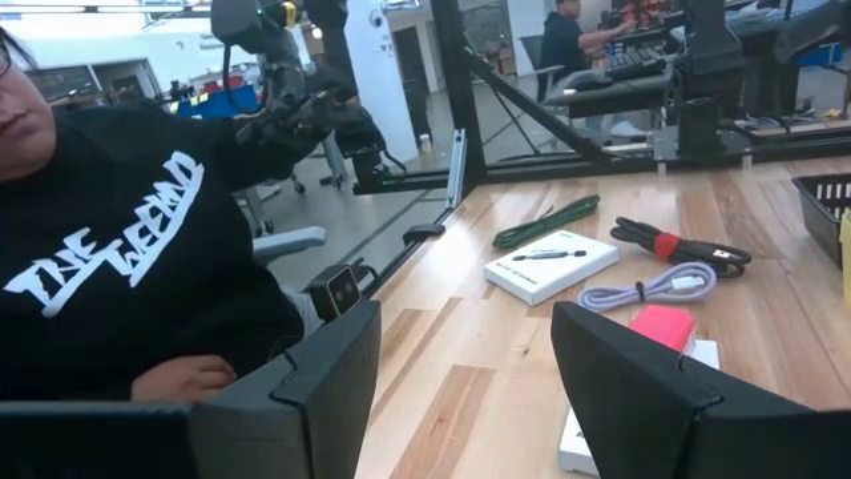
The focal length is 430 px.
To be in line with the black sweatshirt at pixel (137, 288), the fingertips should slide 29.0 cm to the left.
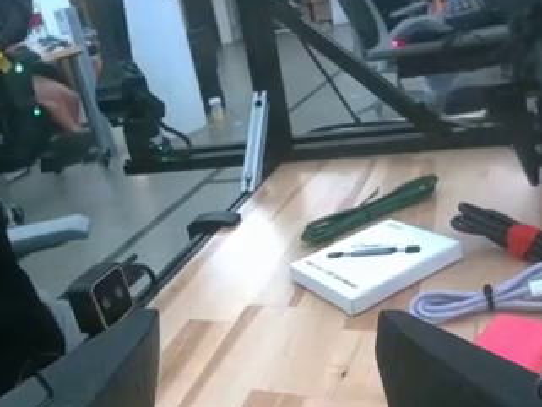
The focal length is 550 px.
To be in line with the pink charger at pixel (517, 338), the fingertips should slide 14.2 cm to the right.
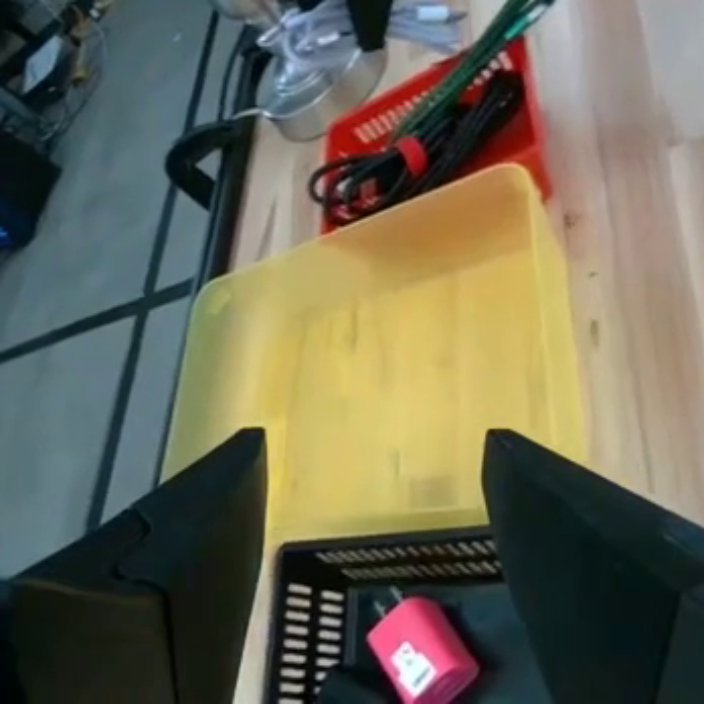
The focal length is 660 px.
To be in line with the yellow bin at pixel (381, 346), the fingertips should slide 3.0 cm to the right.
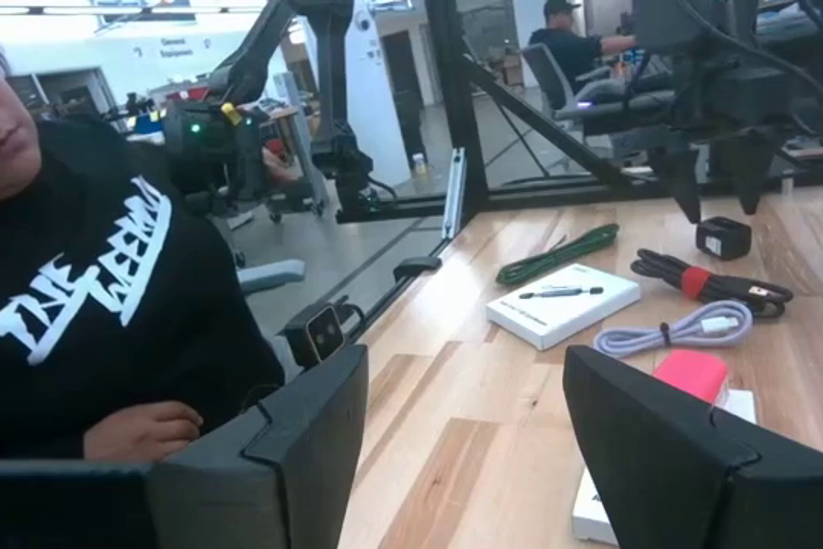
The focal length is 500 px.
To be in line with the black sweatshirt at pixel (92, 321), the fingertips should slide 28.1 cm to the left.
